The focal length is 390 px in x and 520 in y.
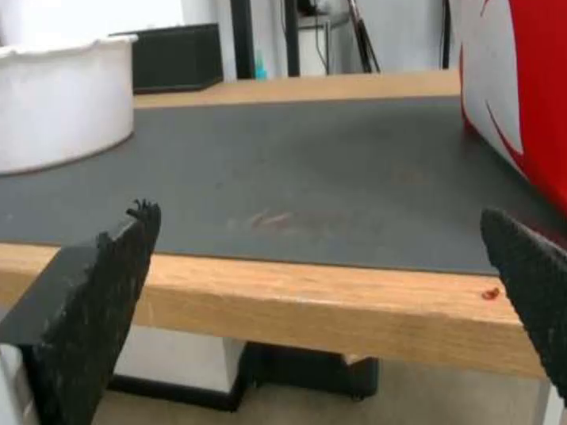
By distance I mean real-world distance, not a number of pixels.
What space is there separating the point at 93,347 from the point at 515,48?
224 millimetres

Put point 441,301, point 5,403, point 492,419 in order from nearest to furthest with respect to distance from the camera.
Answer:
point 5,403
point 441,301
point 492,419

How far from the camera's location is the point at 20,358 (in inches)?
2.85

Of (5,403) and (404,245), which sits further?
(404,245)

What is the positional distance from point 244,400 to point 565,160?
1.181 meters

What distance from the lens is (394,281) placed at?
0.215 meters

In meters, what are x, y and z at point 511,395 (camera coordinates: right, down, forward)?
(0.687, 0.414, 1.151)

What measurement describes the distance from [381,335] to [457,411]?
110.5cm

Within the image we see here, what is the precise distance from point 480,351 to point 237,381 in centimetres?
113.0

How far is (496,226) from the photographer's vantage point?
116 millimetres

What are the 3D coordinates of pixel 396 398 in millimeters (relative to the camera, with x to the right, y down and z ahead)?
(349, 429, 1185)

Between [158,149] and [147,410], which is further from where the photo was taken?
[147,410]

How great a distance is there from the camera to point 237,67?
104.1 centimetres

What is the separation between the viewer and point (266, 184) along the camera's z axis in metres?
0.343

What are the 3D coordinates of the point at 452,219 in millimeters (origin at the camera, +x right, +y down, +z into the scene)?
(114, 3, 260)

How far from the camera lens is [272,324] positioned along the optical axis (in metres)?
0.221

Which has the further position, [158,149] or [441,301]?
[158,149]

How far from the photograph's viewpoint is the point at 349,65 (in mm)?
2845

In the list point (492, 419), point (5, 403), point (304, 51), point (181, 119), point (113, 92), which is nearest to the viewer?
point (5, 403)

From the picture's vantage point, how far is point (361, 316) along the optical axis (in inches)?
8.06

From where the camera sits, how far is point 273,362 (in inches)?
50.88

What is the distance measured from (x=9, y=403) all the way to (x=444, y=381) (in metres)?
1.332

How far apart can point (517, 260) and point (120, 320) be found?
108 mm
